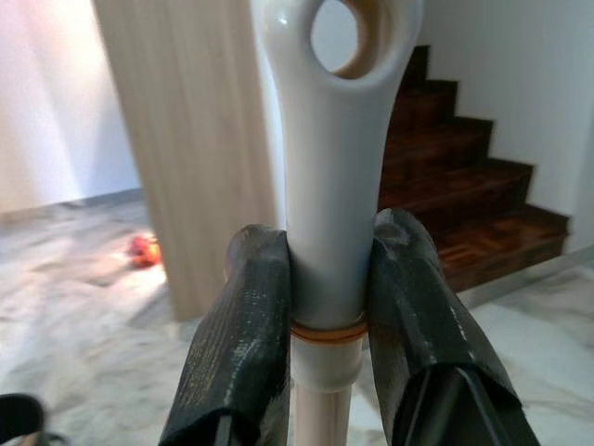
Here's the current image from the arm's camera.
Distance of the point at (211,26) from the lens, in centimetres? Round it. 109 cm
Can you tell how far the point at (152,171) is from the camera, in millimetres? 1159 mm
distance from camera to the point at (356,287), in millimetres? 86 mm
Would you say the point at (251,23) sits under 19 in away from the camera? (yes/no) no
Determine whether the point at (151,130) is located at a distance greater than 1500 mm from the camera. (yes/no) no
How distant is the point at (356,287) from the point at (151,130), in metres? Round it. 1.17 m
